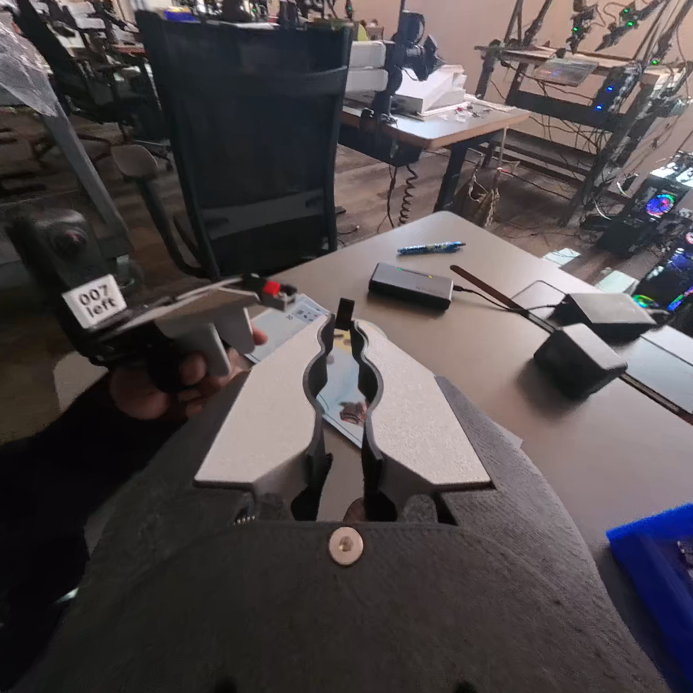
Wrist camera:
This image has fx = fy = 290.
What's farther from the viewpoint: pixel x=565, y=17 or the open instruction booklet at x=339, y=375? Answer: Pixel x=565, y=17
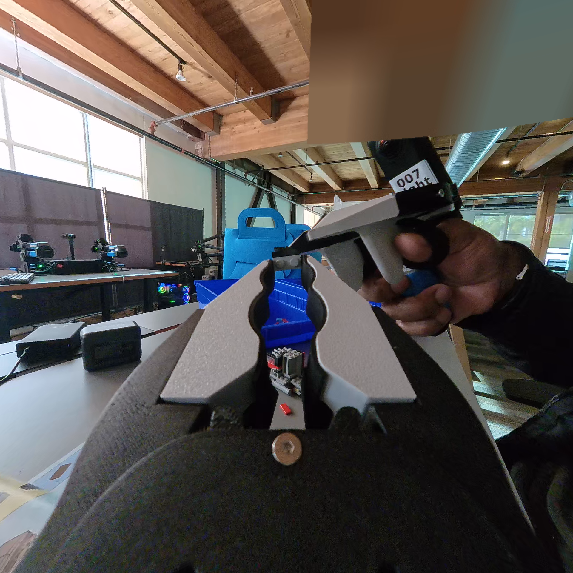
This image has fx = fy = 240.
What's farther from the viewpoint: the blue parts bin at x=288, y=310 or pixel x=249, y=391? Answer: The blue parts bin at x=288, y=310
